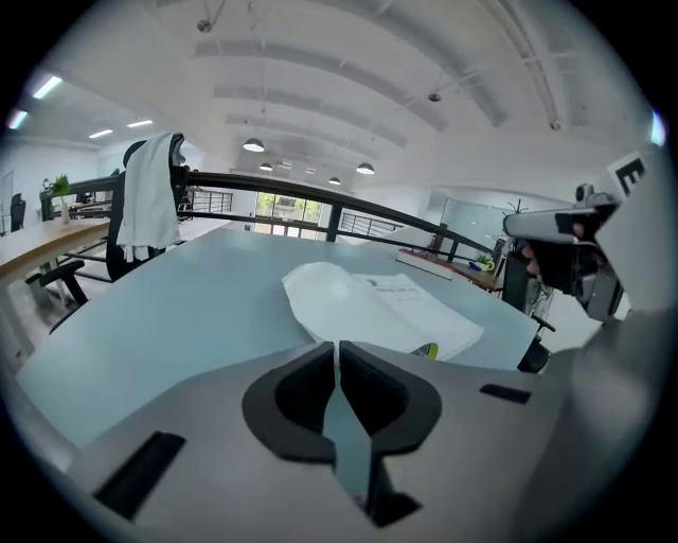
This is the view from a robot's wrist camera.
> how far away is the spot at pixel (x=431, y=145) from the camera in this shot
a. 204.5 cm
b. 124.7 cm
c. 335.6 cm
c
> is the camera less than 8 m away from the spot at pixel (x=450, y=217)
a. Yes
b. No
a
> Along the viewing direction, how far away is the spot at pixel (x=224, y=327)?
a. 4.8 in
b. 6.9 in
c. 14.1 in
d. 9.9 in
b
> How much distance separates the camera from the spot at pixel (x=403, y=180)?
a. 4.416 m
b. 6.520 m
a
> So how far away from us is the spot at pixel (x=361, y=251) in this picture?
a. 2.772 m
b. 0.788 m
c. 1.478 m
b
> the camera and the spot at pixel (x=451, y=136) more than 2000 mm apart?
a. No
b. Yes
b
